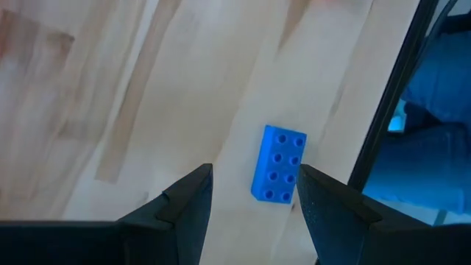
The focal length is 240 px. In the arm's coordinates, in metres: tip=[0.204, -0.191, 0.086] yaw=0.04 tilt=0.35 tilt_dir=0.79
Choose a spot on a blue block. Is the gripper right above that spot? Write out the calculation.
Blue block: pixel (278, 163)
Where the gripper would land: (218, 144)
Error right in the picture ≈ 0.048 m
Error up in the picture ≈ -0.016 m
Picture right, in the arm's axes = (cos(yaw), sin(yaw)) = (cos(0.04), sin(0.04)) = (0.999, 0.040)
Picture up, in the arm's axes = (-sin(yaw), cos(yaw)) = (-0.040, 0.999)
Move = error right * picture right + error up * picture up = 0.048 * (0.999, 0.040) + (-0.016) * (-0.040, 0.999) = (0.049, -0.014) m
Goal = tip + move = (0.204, -0.191) + (0.049, -0.014) = (0.253, -0.205) m
Length of the move = sqrt(0.049^2 + (-0.014)^2) = 0.051 m
Lined up (within 0.02 m)? 0.051 >= 0.02, so no
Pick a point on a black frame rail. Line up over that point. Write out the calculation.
Black frame rail: pixel (383, 110)
Where the gripper would land: (218, 144)
Error right in the picture ≈ 0.174 m
Error up in the picture ≈ 0.027 m
Picture right, in the arm's axes = (cos(yaw), sin(yaw)) = (cos(0.04), sin(0.04)) = (0.999, 0.040)
Picture up, in the arm's axes = (-sin(yaw), cos(yaw)) = (-0.040, 0.999)
Move = error right * picture right + error up * picture up = 0.174 * (0.999, 0.040) + 0.027 * (-0.040, 0.999) = (0.173, 0.034) m
Goal = tip + move = (0.204, -0.191) + (0.173, 0.034) = (0.377, -0.157) m
Length of the move = sqrt(0.173^2 + 0.034^2) = 0.176 m
Already lined up (within 0.02 m)? 0.176 >= 0.02, so no
